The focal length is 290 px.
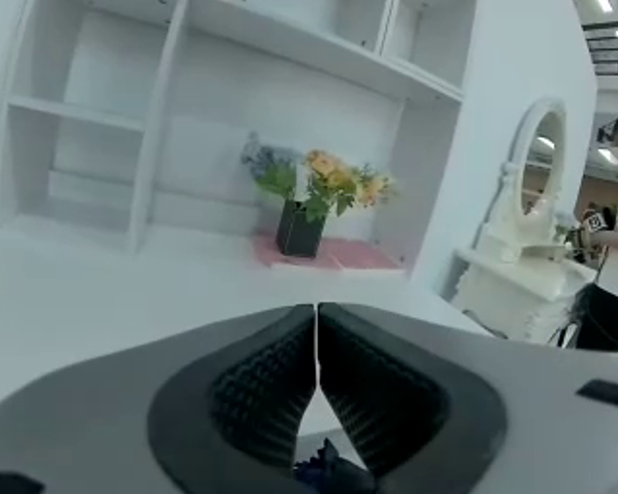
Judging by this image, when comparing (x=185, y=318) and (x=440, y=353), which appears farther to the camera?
(x=185, y=318)

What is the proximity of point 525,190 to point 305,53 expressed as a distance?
4.872ft

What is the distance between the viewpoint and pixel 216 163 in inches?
28.20

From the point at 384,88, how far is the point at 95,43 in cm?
78.0

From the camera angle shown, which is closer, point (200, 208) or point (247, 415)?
point (247, 415)

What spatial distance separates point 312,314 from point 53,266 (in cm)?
51.1

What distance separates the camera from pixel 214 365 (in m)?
0.08

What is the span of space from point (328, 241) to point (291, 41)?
57.3cm

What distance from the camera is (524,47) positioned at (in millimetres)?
986

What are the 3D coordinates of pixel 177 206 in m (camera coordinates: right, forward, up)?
(-0.340, 0.714, 0.094)

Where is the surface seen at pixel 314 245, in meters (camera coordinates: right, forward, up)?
(0.014, 0.736, 0.004)

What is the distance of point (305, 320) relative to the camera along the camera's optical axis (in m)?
0.11

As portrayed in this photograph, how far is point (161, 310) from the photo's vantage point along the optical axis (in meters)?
0.43

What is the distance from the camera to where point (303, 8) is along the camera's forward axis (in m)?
0.61

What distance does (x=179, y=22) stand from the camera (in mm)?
375

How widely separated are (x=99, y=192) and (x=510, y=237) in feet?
5.33

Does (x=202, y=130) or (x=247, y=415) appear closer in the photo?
(x=247, y=415)

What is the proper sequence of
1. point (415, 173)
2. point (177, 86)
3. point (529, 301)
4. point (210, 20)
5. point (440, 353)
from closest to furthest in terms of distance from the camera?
point (440, 353), point (210, 20), point (177, 86), point (415, 173), point (529, 301)

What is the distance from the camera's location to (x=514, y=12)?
88.1cm

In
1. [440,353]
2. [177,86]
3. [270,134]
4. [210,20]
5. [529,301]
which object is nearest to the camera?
[440,353]

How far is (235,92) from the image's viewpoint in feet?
2.15

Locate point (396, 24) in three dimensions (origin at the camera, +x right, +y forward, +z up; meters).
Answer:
(0.286, 0.722, 0.690)

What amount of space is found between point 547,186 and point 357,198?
1.60 m
